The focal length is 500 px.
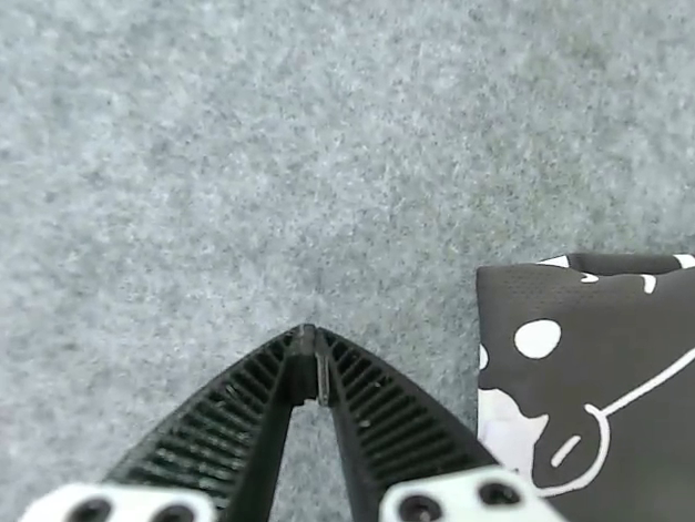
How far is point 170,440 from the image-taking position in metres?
0.089

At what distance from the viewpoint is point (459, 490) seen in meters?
0.074

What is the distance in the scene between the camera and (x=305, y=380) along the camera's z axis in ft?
0.390

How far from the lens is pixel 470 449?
0.086 metres

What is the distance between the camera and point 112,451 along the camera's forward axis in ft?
0.460

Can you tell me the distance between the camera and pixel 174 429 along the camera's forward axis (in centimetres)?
9.1

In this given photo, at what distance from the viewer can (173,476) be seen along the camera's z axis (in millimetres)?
81

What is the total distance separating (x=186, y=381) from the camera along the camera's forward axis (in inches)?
5.62

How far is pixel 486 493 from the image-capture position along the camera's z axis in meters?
0.076
